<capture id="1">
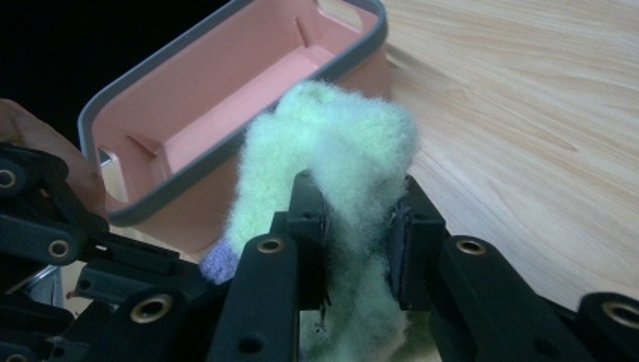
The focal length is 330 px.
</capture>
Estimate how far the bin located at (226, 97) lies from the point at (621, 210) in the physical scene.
38.1 cm.

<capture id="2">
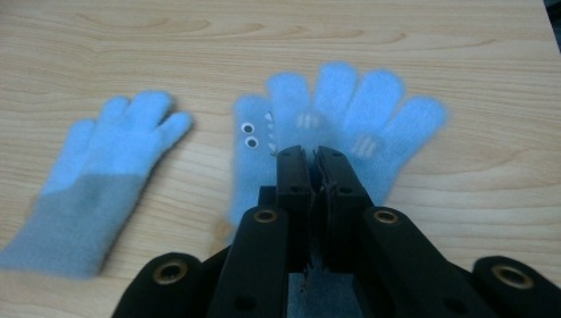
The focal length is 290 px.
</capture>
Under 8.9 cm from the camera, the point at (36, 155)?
No.

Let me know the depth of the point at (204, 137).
19.9 cm.

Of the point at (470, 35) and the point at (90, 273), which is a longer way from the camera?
The point at (470, 35).

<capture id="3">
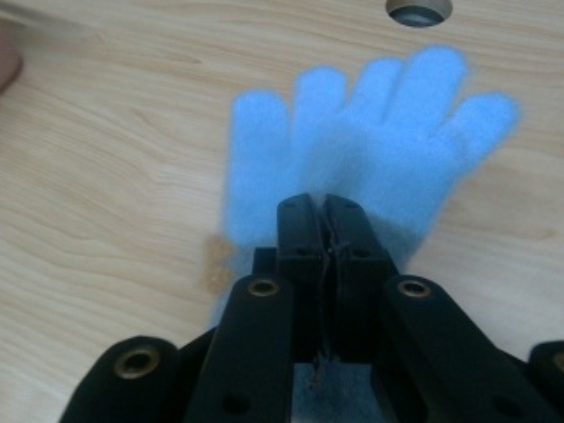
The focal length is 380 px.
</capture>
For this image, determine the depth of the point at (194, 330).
19.7 cm.

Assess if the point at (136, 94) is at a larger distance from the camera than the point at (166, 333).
Yes.

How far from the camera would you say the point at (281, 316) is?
6.7 cm.

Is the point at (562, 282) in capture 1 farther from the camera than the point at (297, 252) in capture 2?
Yes.

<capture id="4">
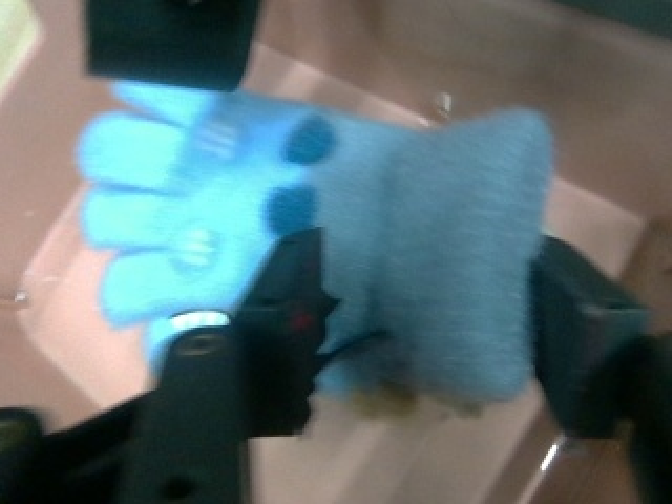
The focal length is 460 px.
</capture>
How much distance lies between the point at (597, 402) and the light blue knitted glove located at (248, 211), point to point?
8.7 cm.

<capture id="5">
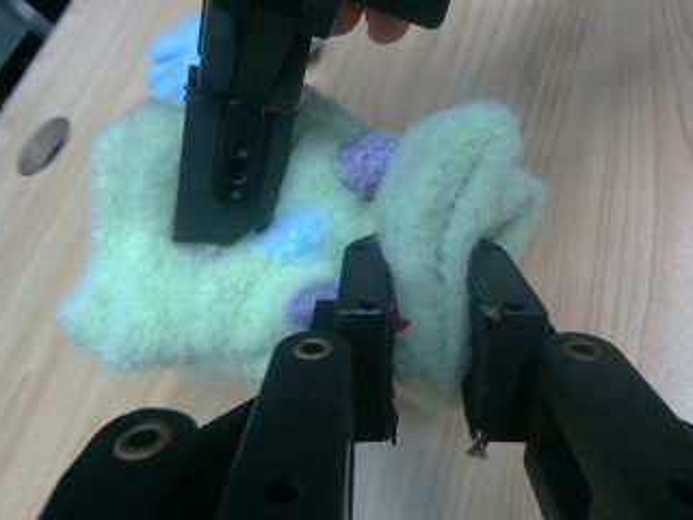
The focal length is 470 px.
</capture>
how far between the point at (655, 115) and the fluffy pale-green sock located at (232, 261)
15.9 cm.

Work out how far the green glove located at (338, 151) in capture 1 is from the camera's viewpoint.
8.5 cm.

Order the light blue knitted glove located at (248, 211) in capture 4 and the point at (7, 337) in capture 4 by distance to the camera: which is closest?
The light blue knitted glove located at (248, 211) in capture 4.

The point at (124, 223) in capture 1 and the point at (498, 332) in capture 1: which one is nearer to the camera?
The point at (498, 332) in capture 1.

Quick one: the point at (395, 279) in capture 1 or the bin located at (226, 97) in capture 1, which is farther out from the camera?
The bin located at (226, 97) in capture 1.

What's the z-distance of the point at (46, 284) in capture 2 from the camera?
16.2 cm.

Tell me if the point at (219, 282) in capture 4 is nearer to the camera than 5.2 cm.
No.

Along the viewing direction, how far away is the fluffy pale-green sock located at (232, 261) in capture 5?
10.6 cm.

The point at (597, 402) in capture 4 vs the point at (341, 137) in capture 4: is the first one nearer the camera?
Yes.

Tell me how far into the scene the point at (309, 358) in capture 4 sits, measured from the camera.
8.1 cm.

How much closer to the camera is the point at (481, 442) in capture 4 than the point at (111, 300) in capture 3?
6.1 cm.

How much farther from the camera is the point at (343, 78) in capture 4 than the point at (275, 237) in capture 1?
12.0 cm.

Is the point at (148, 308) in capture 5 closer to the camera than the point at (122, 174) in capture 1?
Yes.

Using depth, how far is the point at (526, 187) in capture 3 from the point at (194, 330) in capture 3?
19.9 cm.

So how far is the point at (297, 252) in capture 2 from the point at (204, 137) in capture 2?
13.8 cm.

